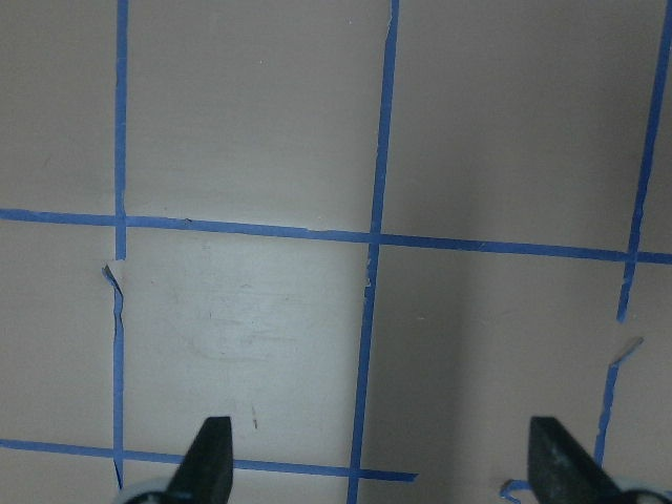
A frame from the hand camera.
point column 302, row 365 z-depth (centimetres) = 47.6
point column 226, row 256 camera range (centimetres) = 46.2
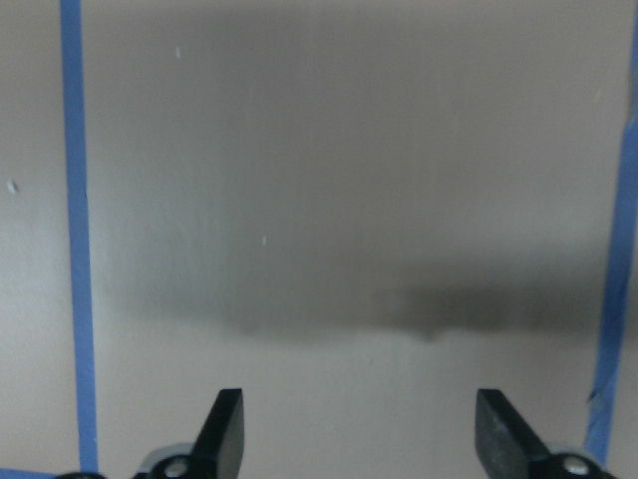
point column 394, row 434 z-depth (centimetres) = 23.2
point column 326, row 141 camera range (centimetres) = 21.7
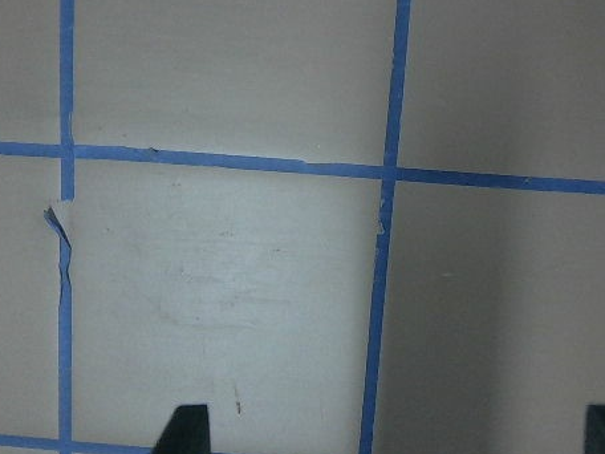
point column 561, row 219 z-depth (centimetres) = 44.7
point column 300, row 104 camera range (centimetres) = 44.7
